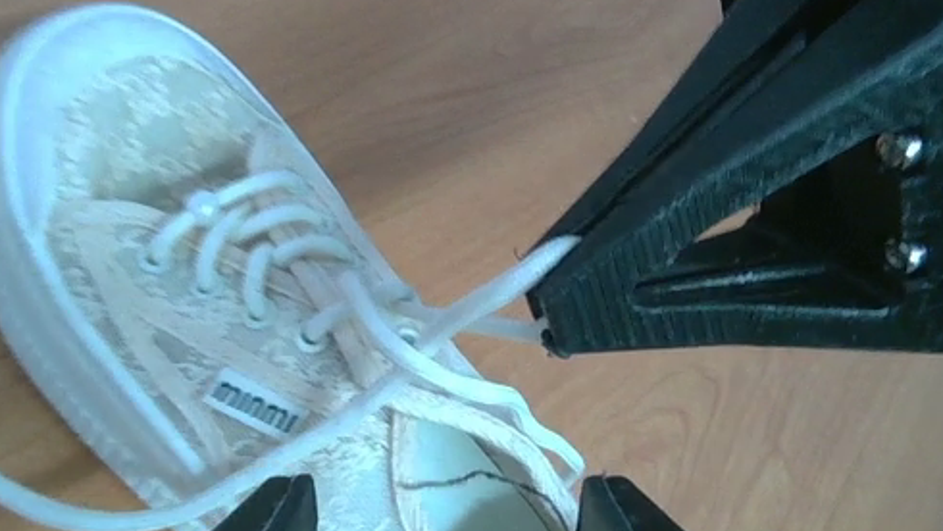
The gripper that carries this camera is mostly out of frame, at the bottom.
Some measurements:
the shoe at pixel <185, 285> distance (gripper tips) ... 12.7 cm.
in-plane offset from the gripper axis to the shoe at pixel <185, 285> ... 7.0 cm left; 2.0 cm down.
